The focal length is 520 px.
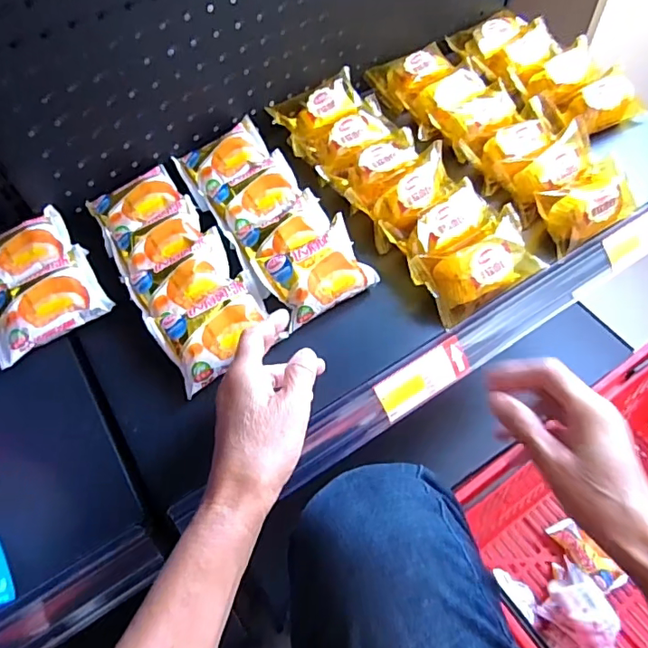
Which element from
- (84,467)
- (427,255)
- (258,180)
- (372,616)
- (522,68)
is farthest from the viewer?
(522,68)

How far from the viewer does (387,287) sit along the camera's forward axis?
1.678ft

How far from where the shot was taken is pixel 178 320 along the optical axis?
1.502 ft

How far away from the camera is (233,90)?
22.62 inches

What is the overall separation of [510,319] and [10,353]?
1.543 ft

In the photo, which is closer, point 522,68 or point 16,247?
point 16,247

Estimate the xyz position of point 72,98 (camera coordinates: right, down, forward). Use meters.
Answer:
(-0.234, -0.211, 0.485)

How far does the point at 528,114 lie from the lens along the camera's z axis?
58.1 cm

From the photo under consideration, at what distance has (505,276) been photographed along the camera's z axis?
0.48 metres

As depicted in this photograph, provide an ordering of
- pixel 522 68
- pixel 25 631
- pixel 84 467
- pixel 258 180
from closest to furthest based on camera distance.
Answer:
pixel 25 631 → pixel 84 467 → pixel 258 180 → pixel 522 68

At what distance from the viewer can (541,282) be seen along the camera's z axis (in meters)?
0.51

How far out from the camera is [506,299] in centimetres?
49.8

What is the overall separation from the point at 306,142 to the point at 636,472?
457 millimetres

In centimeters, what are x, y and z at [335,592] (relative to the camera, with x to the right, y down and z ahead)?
(0.7, 16.9, 32.8)

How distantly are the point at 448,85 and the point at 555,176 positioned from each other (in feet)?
0.56

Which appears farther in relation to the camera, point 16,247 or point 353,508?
point 16,247

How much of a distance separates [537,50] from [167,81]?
0.45m

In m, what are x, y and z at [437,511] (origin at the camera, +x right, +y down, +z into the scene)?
(0.079, 0.130, 0.361)

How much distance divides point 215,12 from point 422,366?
0.39 meters

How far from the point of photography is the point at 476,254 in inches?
18.64

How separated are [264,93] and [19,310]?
352 millimetres

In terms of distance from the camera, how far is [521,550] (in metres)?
0.75

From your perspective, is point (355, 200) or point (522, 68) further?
point (522, 68)
